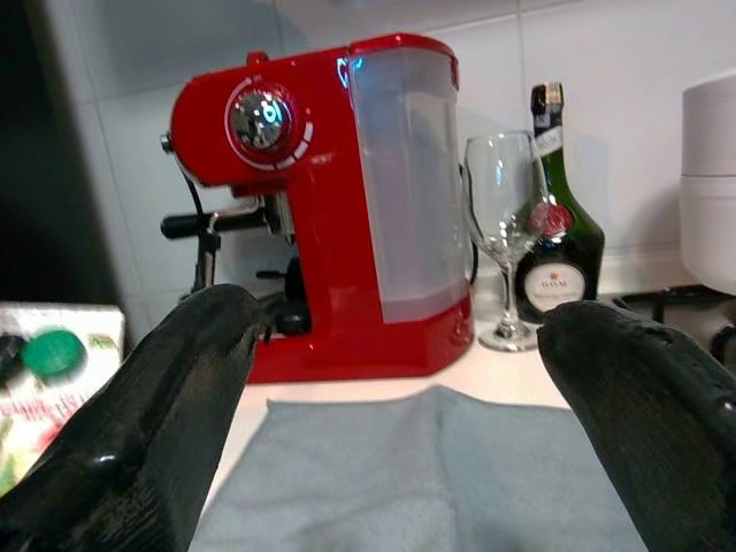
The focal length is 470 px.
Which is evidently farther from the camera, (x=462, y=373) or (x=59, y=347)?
(x=462, y=373)

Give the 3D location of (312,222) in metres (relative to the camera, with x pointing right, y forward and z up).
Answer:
(-0.045, 0.395, 0.041)

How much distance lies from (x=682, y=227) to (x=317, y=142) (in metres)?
0.328

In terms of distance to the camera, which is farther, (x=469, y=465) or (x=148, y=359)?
(x=469, y=465)

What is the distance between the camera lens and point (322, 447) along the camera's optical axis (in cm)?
31.1

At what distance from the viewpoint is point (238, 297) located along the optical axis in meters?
0.094

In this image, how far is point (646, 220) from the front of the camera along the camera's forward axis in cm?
53.5

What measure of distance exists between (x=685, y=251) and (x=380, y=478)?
13.19 inches

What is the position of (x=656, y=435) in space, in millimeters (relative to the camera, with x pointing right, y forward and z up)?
(43, 68, -24)

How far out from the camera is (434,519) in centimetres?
23.3

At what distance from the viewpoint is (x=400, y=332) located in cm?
40.3

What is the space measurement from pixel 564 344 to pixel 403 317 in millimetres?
308

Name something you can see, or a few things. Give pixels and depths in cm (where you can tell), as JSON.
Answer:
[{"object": "clear wine glass", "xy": [501, 231]}, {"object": "dark green bottle", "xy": [558, 231], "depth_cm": 45.5}]

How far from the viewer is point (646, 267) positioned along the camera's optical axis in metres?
0.544

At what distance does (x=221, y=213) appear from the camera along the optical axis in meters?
0.491

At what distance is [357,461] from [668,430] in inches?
9.79

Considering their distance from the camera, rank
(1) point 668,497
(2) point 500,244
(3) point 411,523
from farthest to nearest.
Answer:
(2) point 500,244 > (3) point 411,523 > (1) point 668,497

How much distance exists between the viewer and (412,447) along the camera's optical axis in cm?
29.6
